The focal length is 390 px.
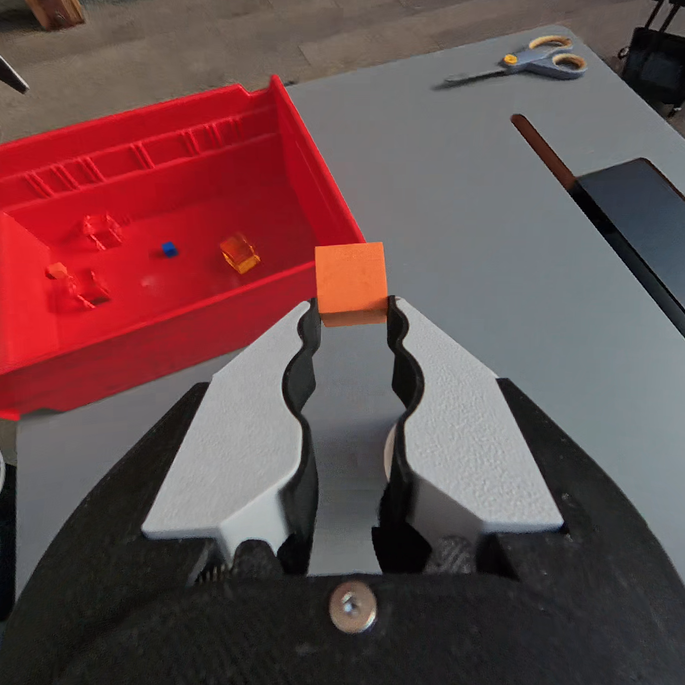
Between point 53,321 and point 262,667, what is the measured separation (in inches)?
16.71

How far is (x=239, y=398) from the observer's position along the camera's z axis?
90 mm

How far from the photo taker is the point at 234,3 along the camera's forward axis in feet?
6.444

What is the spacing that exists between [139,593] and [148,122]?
1.322 ft

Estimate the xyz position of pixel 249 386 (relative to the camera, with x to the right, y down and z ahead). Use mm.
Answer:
(-22, 10, 94)

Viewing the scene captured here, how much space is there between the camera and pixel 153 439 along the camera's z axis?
81 mm

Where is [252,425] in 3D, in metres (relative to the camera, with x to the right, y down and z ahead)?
(-0.019, 0.017, 0.083)

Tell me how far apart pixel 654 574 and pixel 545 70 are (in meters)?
0.632

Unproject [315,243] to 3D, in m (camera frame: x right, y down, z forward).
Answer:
(-0.027, -0.102, 0.403)

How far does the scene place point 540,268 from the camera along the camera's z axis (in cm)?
38.2

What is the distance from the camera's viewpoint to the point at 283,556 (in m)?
0.287

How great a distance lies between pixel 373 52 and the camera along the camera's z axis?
1.761 meters

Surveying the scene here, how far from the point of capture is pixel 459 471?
7.2cm

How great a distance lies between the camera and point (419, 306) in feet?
1.217

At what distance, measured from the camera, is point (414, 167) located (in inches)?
17.54

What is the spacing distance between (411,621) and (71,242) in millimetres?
488
